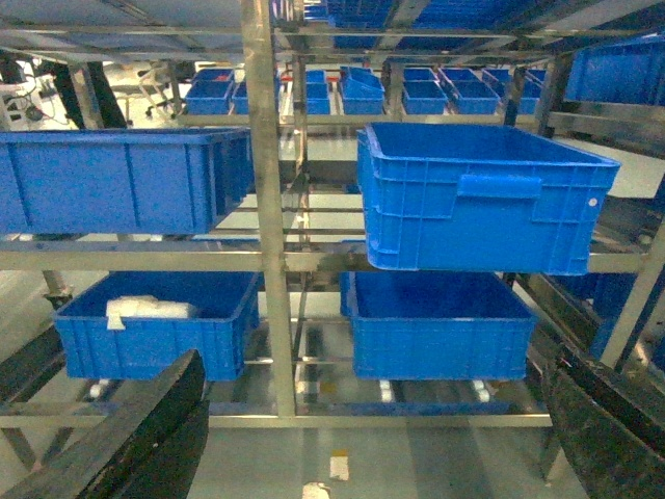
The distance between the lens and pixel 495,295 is 115.5 cm.
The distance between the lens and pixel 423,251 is 57.9 cm.
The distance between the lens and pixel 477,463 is 109.2 cm.
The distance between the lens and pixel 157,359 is 96.5 cm.
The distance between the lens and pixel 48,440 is 112.9 cm.
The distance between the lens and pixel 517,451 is 111.8 cm.
